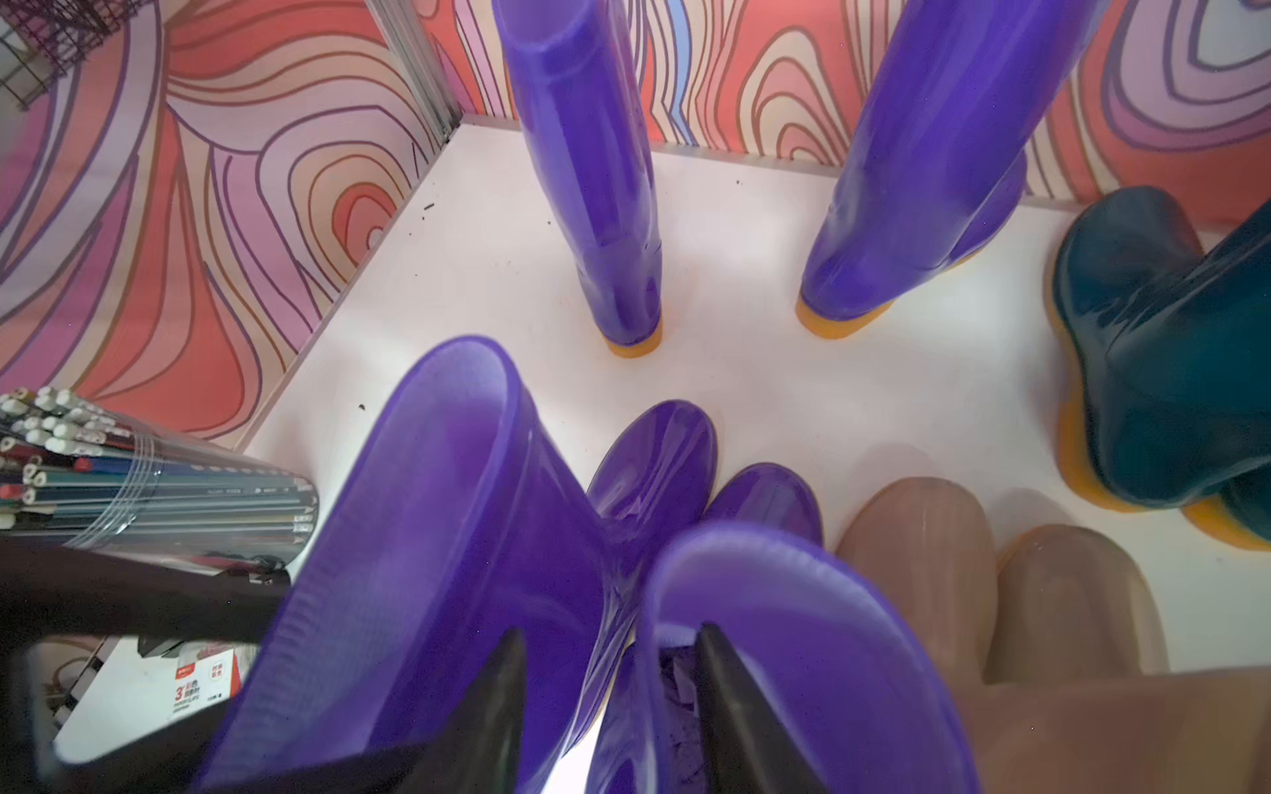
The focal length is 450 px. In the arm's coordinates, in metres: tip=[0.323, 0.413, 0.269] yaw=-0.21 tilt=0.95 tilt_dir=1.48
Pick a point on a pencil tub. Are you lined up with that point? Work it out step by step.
Pencil tub: pixel (130, 489)
Going straight down, the gripper lands at: (670, 649)
Gap right in the picture ≈ -0.316 m
Gap up in the picture ≈ 0.075 m
Picture right, in the arm's axes = (cos(yaw), sin(yaw)) = (cos(-0.21), sin(-0.21)) = (0.978, -0.208)
Picture up, in the arm's axes = (-sin(yaw), cos(yaw)) = (0.208, 0.978)
Move = gap right × picture right + gap up × picture up = -0.316 × (0.978, -0.208) + 0.075 × (0.208, 0.978) = (-0.293, 0.139) m
New position = tip + move = (0.323, 0.413) + (-0.293, 0.139) = (0.030, 0.552) m
Length of the move = √((-0.293)² + 0.139²) = 0.324 m
Lined up (within 0.02 m)? 0.324 ≥ 0.02, so no
